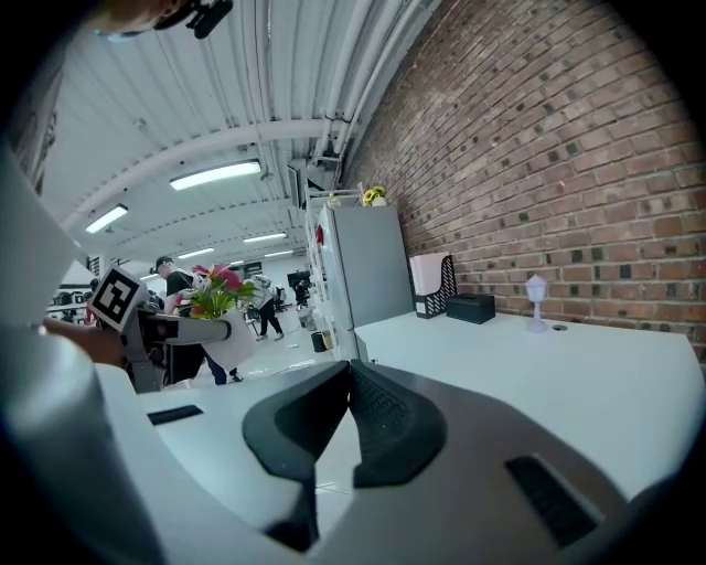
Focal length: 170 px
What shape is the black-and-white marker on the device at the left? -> The marker is square.
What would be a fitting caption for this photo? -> A gripper's view of a white table beside a brick wall in a busy workspace.
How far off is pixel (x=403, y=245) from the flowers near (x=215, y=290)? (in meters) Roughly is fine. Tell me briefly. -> Straight line: 1.18 m.
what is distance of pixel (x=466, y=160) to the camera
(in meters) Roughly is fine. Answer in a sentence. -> Pixel (x=466, y=160) sits about 0.62 m away.
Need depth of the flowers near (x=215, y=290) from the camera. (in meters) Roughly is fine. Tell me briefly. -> Roughly 0.19 m.
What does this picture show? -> A fisheye view past dark gripper fingers shows a white table with a few items on it, a brick wall, a grey cabinet, a bunch of flowers, and people in a bright room with a white ceiling.
